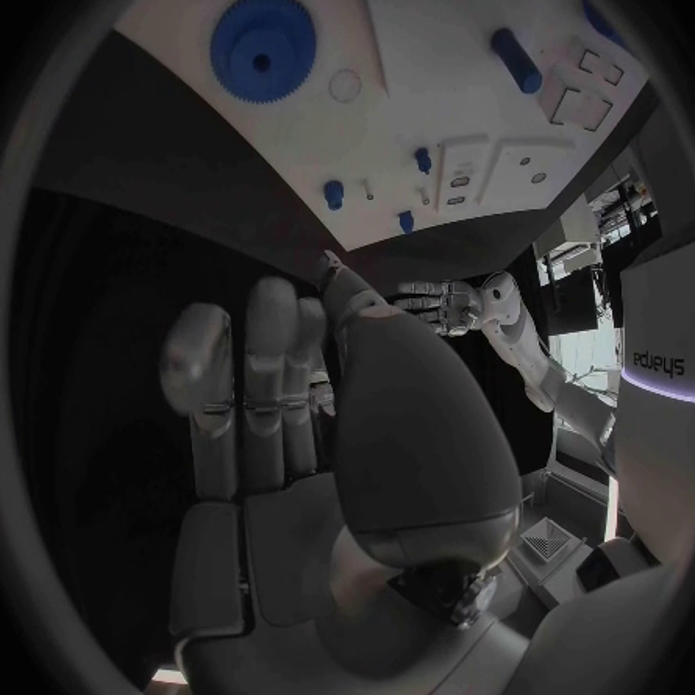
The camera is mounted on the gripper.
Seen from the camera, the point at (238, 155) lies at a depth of 142mm.
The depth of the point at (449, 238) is 368mm.
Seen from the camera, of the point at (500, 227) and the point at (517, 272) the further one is the point at (517, 272).
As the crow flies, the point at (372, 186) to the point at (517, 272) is 1572mm.
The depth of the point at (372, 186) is 216mm.
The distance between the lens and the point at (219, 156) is 136mm.
